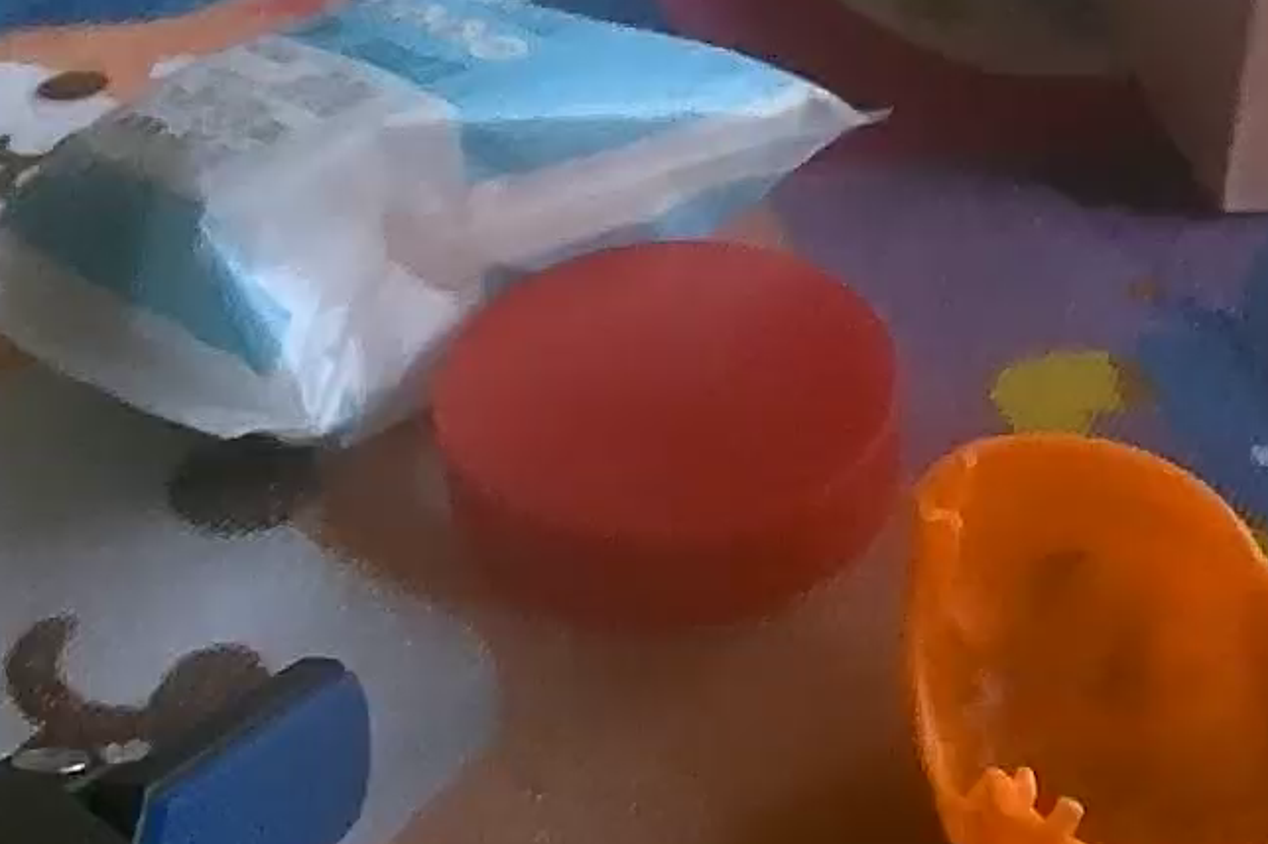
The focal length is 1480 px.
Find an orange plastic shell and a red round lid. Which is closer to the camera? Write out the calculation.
Orange plastic shell: at (1111, 683), depth ≈ 14.0 cm
Red round lid: at (666, 396), depth ≈ 19.3 cm
Comparison: 14.0 < 19.3
Closer to the camera: orange plastic shell
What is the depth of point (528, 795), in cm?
15.8
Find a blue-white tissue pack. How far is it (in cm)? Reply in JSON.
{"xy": [373, 180], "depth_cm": 19.0}
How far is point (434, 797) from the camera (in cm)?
15.7
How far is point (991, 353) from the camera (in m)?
0.224
